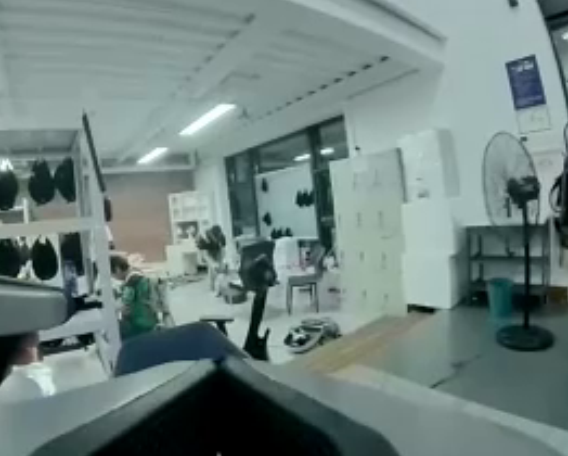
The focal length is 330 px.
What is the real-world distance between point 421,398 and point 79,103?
3.882 meters

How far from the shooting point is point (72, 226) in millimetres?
1118

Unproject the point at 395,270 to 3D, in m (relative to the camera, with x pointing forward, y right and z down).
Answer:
(3.412, 1.159, 0.442)

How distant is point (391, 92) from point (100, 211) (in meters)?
3.516

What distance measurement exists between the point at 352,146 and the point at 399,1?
1.954 metres

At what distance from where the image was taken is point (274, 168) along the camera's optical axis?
551.8cm

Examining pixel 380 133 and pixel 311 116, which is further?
pixel 311 116

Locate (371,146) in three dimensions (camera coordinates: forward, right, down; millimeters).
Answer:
(3960, 1092, -978)

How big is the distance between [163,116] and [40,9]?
2.376 metres

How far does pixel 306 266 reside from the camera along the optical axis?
4.676m

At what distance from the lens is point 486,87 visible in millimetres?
2851

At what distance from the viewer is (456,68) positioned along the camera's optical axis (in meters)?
3.030

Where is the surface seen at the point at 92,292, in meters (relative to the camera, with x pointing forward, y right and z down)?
(1.613, -1.050, 0.378)

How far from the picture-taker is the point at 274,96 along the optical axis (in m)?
4.278

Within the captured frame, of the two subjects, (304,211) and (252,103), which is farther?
(304,211)

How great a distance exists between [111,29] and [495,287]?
12.051ft

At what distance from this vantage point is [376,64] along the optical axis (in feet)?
11.791

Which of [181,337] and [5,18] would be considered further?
[5,18]

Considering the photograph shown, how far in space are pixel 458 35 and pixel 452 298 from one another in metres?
2.566

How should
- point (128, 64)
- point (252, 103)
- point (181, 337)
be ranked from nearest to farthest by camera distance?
1. point (181, 337)
2. point (128, 64)
3. point (252, 103)

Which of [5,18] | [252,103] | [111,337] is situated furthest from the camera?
[252,103]

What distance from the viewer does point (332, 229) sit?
4.922 metres

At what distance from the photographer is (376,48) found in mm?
2666
